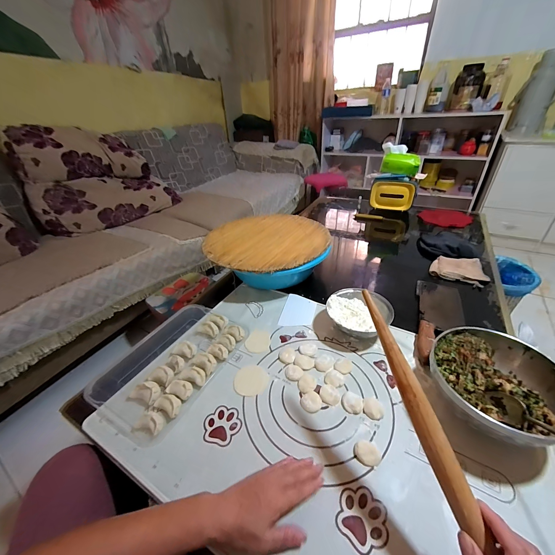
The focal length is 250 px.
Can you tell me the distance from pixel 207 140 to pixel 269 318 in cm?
212.2

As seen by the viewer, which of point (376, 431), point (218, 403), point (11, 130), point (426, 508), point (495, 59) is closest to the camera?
point (426, 508)

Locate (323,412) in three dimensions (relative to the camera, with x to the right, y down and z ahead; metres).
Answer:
(0.084, 0.247, 0.468)

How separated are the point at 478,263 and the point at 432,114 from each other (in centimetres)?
204.2

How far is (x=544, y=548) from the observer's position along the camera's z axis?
31.1 centimetres

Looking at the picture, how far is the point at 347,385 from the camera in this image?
512mm

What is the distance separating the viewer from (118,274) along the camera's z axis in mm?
1071

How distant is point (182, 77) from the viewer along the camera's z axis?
207.2 centimetres

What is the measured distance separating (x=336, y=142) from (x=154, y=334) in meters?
2.494

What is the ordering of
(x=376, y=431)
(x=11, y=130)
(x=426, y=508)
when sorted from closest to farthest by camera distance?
(x=426, y=508) < (x=376, y=431) < (x=11, y=130)

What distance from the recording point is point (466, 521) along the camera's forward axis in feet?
0.870

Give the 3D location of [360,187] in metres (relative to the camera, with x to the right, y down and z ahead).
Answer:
(0.834, -0.897, 2.545)

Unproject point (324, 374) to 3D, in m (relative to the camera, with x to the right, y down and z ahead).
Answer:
(0.099, 0.204, 0.533)

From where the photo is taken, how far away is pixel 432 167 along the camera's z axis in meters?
2.402

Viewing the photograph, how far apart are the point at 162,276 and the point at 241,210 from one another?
0.784 metres

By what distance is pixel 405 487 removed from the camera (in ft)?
1.224

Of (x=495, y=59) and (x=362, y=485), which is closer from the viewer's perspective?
(x=362, y=485)

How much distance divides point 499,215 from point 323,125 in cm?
166.8

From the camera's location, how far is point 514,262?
127.5cm

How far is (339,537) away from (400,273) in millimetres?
1279

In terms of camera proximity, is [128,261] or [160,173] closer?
[128,261]

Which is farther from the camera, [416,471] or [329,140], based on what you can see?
[329,140]

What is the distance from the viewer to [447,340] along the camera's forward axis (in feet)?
1.583
